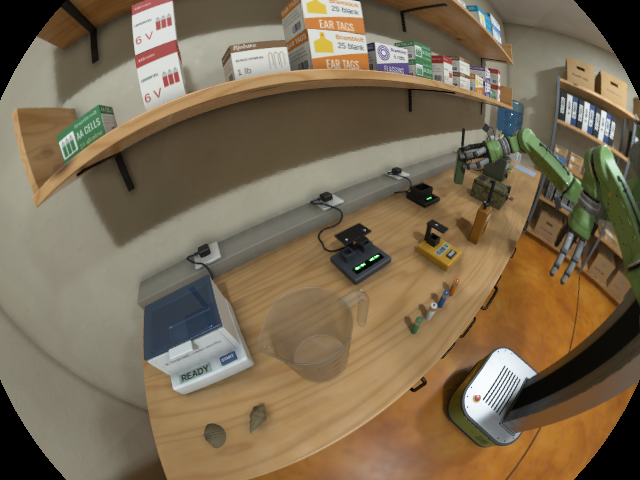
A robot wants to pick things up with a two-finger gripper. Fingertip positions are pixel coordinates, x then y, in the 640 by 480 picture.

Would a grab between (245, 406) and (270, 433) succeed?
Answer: Yes

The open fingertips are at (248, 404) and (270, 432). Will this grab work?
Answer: Yes

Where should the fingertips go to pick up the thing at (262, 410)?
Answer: [[250, 409], [267, 428]]

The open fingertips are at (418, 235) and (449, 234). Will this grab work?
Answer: Yes

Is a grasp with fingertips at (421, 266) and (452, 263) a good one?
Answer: No

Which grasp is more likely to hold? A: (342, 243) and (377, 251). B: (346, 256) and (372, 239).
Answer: B

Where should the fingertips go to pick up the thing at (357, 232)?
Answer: [[340, 252], [370, 238]]

